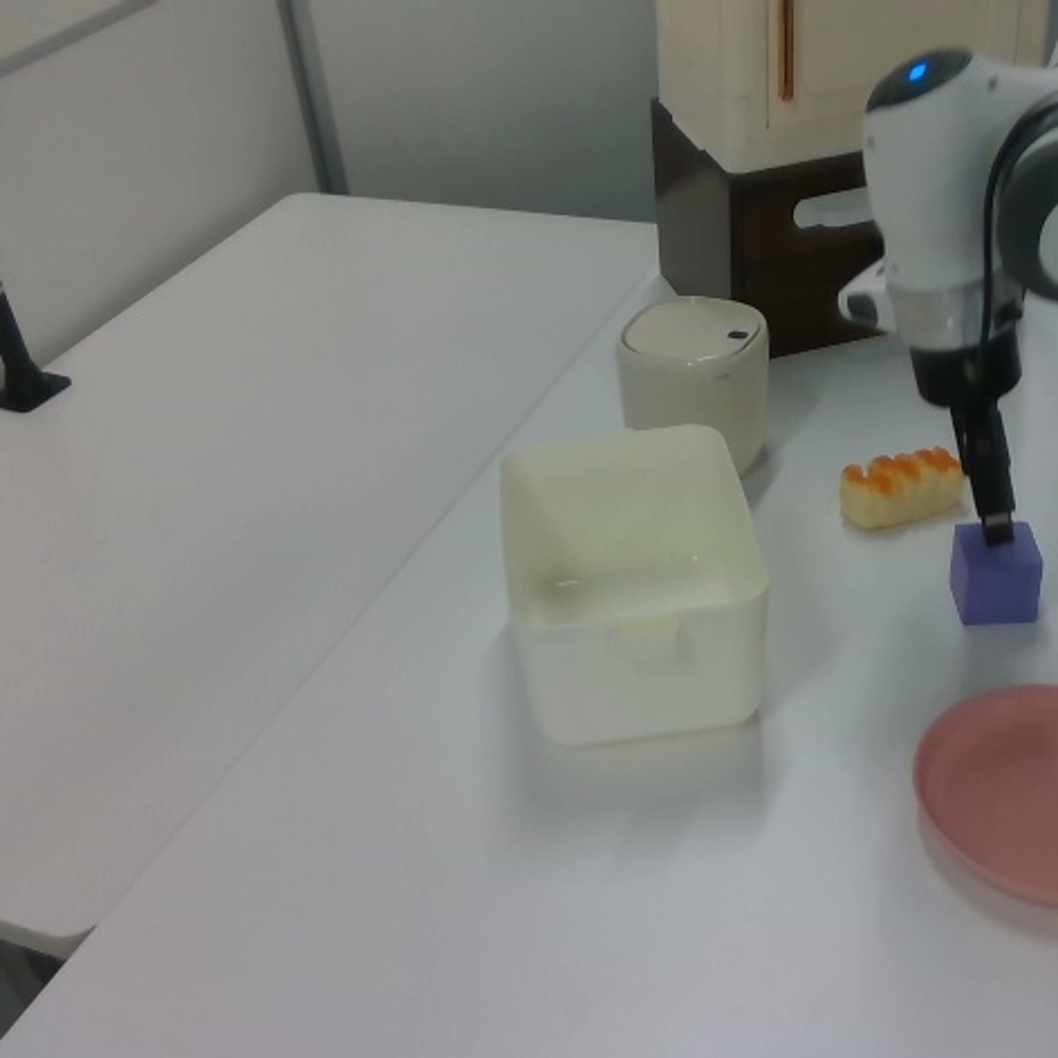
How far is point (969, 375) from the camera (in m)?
0.95
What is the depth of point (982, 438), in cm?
95.5
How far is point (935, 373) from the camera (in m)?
0.95
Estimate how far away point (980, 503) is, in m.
0.97
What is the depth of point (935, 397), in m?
0.97
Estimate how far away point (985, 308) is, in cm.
91.1
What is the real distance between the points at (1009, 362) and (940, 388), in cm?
5.1
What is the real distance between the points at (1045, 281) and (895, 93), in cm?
15.4
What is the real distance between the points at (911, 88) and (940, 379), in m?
0.21
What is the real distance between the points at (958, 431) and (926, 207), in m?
0.19
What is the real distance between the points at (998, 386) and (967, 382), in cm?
2.4
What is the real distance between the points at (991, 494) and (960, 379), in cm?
9.1
